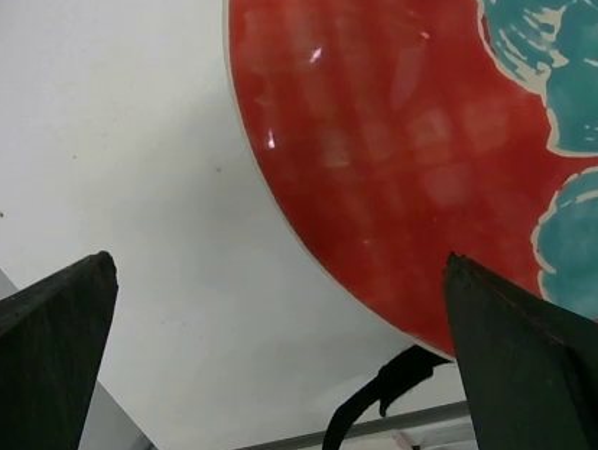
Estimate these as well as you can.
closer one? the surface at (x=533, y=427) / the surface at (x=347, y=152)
surface at (x=533, y=427)
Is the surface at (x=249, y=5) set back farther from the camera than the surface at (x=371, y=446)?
no
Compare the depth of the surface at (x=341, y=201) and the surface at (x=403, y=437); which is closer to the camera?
surface at (x=341, y=201)
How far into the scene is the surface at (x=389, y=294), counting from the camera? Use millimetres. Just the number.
205
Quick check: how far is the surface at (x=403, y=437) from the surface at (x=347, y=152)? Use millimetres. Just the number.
150
